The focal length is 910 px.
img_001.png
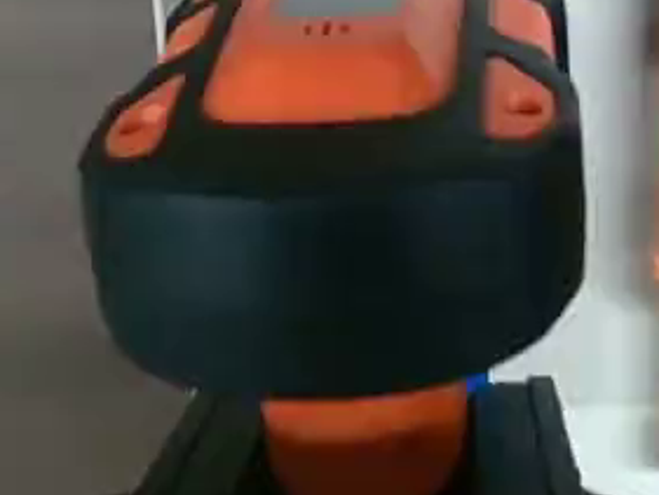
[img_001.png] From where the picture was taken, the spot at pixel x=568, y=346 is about 0.32 m away.
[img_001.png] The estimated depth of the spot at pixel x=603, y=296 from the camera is 0.31 m.
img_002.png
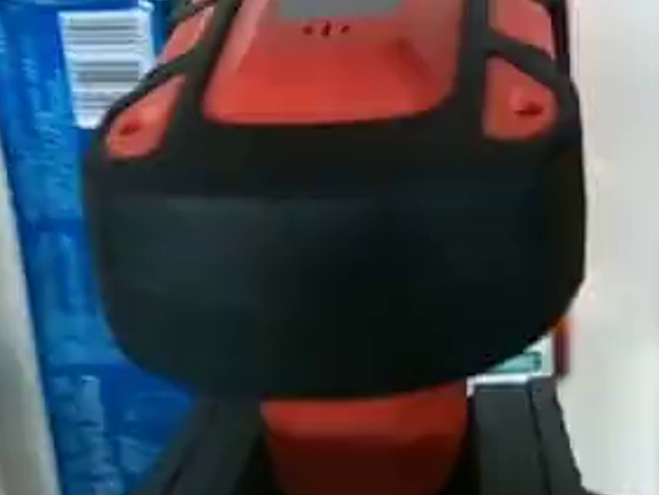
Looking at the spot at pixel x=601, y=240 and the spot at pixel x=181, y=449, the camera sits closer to the spot at pixel x=181, y=449.
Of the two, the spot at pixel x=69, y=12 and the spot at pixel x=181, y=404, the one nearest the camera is the spot at pixel x=69, y=12.
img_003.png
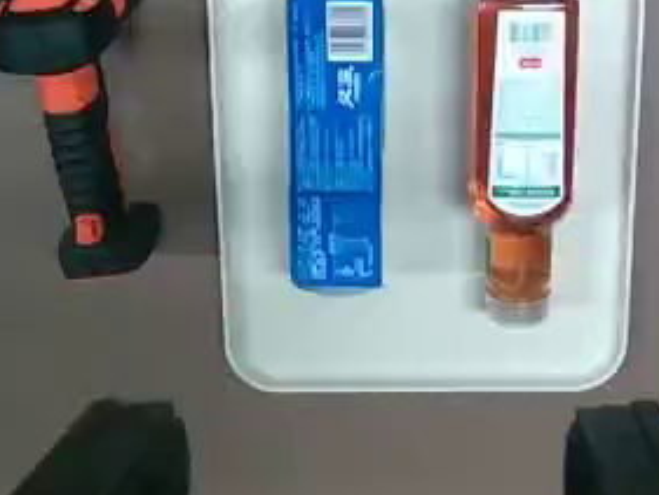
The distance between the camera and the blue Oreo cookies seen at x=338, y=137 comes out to 0.52 m.
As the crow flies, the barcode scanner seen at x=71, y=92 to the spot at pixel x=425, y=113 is 0.21 m.
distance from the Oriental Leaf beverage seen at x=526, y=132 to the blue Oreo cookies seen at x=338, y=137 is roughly 0.11 m
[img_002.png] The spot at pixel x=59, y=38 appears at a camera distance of 0.26 m.
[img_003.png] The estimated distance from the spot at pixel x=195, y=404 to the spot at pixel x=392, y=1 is 0.30 m.
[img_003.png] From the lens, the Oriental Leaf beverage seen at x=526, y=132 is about 0.50 m away.
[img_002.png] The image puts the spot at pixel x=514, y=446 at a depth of 0.12 m.
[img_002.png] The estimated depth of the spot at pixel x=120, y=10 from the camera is 0.25 m.
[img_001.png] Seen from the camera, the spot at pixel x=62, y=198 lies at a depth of 0.33 m.
